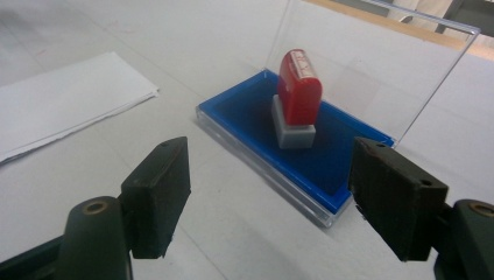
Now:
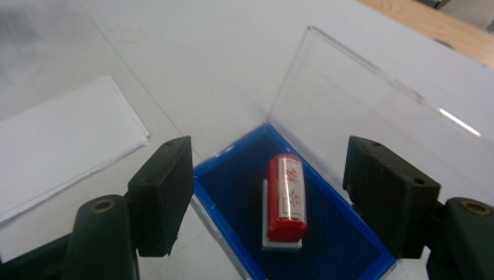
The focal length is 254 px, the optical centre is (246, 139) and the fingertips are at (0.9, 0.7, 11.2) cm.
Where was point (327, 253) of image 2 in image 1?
[336, 146]
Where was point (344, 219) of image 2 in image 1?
[344, 125]
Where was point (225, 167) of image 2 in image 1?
[234, 99]
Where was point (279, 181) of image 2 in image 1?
[294, 62]
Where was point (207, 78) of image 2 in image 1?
[204, 52]
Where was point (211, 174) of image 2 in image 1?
[223, 103]
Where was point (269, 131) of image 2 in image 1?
[269, 74]
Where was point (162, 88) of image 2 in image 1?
[165, 59]
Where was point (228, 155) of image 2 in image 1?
[236, 91]
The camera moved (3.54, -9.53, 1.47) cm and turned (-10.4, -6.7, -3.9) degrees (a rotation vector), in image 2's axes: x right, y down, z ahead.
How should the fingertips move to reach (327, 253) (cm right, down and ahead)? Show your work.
In image 1: (336, 146)
Lens distortion: small
Corrected for the turn = (336, 146) rotated by (10.4, 6.7, 3.9) degrees = (373, 106)
Shift in y = 106 − 253 = -147 px
Pixels from centre = 106 − 139 = -33 px
Depth = (focal length × move down − pixels from centre × move ahead) / shift = (254 × (-9.53) − (-33) × 1.47) / (-147) = (-2420.62 − (-48.51)) / (-147) = -2372.11 / (-147) = 16.1 cm
Right of the camera = (x − centre x) × depth / focal length = (327 − 246) × 16.1 / 254 = 5.1 cm
Down from the camera = (y − centre y) × depth / focal length = (253 − 139) × 16.1 / 254 = 7.2 cm
From the fingertips = (right, down, depth) − fingertips = (5.1, 7.2, 16.1) − (0.9, 0.7, 11.2) = (4.2, 6.5, 4.9) cm
Would closing now pinch that exact spot? no
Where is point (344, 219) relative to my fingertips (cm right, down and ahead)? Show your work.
In image 1: (344, 125)
Lens distortion: small
Corrected for the turn = (344, 125) rotated by (10.4, 6.7, 3.9) degrees = (385, 84)
Shift in y = 84 − 219 = -135 px
Pixels from centre = 84 − 139 = -55 px
Depth = (focal length × move down − pixels from centre × move ahead) / shift = (254 × (-9.53) − (-55) × 1.47) / (-135) = (-2420.62 − (-80.85)) / (-135) = -2339.77 / (-135) = 17.3 cm
Right of the camera = (x − centre x) × depth / focal length = (344 − 246) × 17.3 / 254 = 6.7 cm
Down from the camera = (y − centre y) × depth / focal length = (219 − 139) × 17.3 / 254 = 5.4 cm
From the fingertips = (right, down, depth) − fingertips = (6.7, 5.4, 17.3) − (0.9, 0.7, 11.2) = (5.8, 4.7, 6.1) cm
Would closing now pinch that exact spot? no
